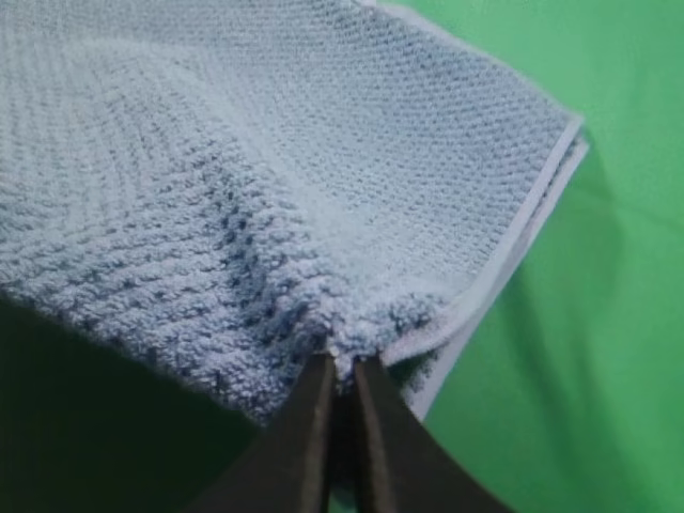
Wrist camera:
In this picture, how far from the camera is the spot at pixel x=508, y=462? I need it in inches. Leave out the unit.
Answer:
11.6
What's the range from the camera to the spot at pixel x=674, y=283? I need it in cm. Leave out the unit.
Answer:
32.3
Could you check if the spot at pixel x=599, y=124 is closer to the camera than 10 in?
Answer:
No.
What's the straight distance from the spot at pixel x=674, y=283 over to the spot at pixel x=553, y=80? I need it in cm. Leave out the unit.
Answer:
15.6
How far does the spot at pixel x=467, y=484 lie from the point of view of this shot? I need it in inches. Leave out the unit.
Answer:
2.9
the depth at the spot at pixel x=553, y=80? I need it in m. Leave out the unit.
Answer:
0.372
